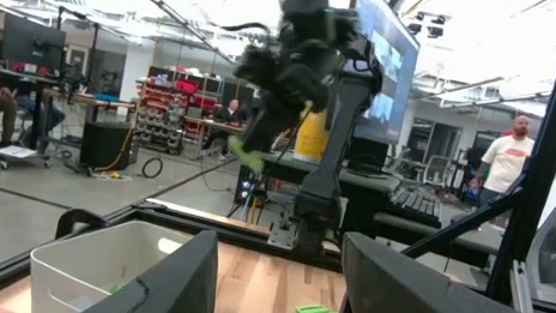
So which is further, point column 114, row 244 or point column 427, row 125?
Given point column 114, row 244 and point column 427, row 125, the farther one from the lens is point column 427, row 125.

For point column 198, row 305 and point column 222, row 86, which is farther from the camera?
Of the two, point column 198, row 305 and point column 222, row 86, the farther is point column 222, row 86.

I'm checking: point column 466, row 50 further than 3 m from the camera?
Yes.

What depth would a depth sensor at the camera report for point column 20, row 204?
Point column 20, row 204 sits 2.69 m from the camera.

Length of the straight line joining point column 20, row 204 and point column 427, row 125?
Point column 20, row 204 and point column 427, row 125 are 4.28 m apart.

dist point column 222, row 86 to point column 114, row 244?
The actual distance between point column 222, row 86 and point column 114, row 244 is close to 4.46 m.

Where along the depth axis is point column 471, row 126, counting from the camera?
The depth of point column 471, row 126 is 4.69 m.

